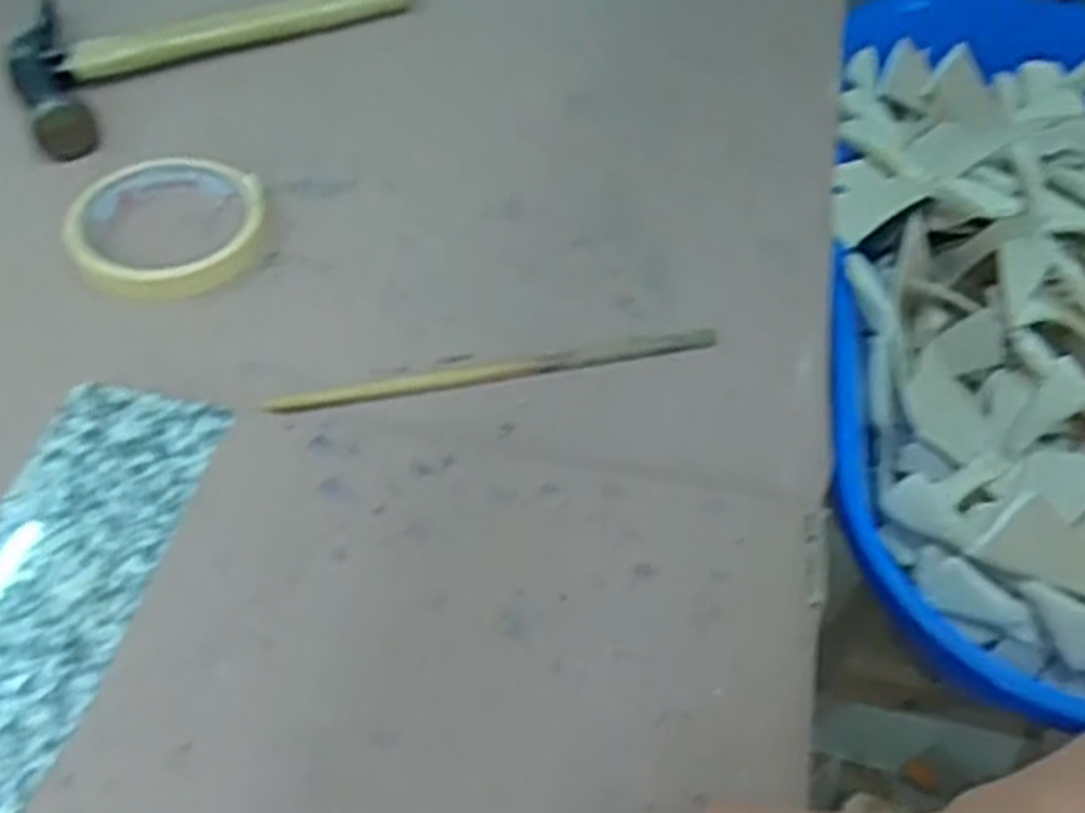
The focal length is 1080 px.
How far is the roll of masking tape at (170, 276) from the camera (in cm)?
52.8
